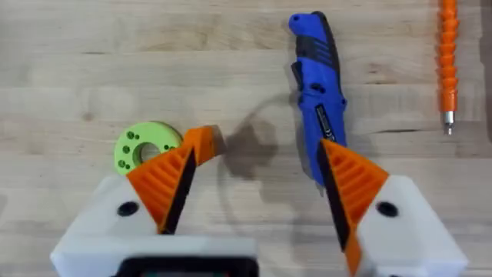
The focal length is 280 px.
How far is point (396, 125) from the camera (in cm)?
35.0
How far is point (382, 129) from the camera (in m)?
0.35
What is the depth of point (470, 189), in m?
0.35
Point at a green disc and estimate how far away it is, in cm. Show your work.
Pixel: (154, 133)
Opposite edges: (114, 157), (171, 127)
Span in the image = √((171 - 114)² + (157 - 127)²) = 64 px
Physical span ≈ 8.3 cm
Depth = focal length × physical span / span in the image = 280 × 8.3 / 64 = 36.3 cm
